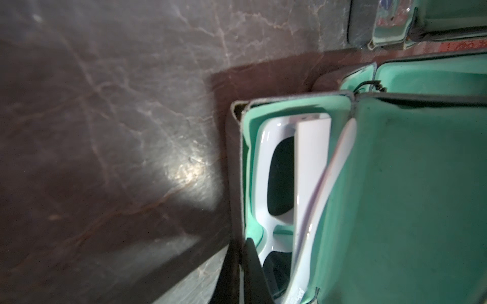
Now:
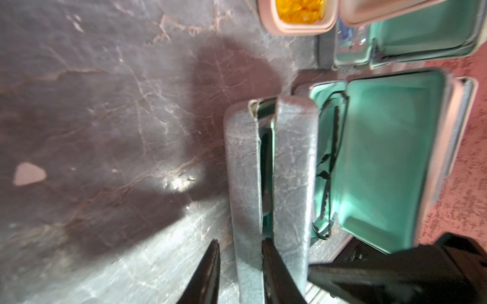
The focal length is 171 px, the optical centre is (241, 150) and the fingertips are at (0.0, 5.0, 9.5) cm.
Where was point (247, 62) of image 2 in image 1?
[263, 34]
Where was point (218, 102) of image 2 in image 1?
[221, 95]
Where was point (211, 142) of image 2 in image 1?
[213, 153]
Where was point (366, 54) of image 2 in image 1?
[404, 30]
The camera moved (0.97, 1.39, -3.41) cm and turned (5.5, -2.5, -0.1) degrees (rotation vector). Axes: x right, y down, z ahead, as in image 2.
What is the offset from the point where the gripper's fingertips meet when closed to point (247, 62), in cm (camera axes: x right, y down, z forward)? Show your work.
Same point in image 1: (263, 34)
Lens distortion: small
With the camera's turn undone = (263, 34) rotated by (-5.5, 2.5, 0.1) degrees = (269, 56)
Disparity in x = 269 - 247 = 22 px
Pixels from centre = 269 - 241 = 28 px
Depth = (focal length * move right - pixels from centre * move ahead) / disparity = (171 * 0.97 - 28 * (-3.41)) / 22 = (165.87 - (-95.48)) / 22 = 261.35 / 22 = 11.9 cm
Right of the camera ≈ 0.4 cm
Down from the camera ≈ -5.7 cm
Offset = (right, down, depth) - fingertips = (0.4, -5.7, 11.9) - (0.0, 5.0, 9.5) = (0.4, -10.7, 2.4) cm
Between the fingers? no
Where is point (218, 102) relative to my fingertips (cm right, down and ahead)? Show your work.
Same point in image 1: (221, 95)
Lens distortion: small
With the camera's turn undone = (221, 95) rotated by (-5.5, 2.5, 0.1) degrees = (229, 113)
Disparity in x = 229 - 218 = 11 px
Pixels from centre = 229 - 241 = -12 px
Depth = (focal length * move right - pixels from centre * move ahead) / disparity = (171 * 0.97 - (-12) * (-3.41)) / 11 = (165.87 - 40.92) / 11 = 124.95 / 11 = 11.4 cm
Right of the camera ≈ -1.6 cm
Down from the camera ≈ -3.0 cm
Offset = (right, down, depth) - fingertips = (-1.6, -3.0, 11.4) - (0.0, 5.0, 9.5) = (-1.6, -8.0, 1.9) cm
Between the fingers? no
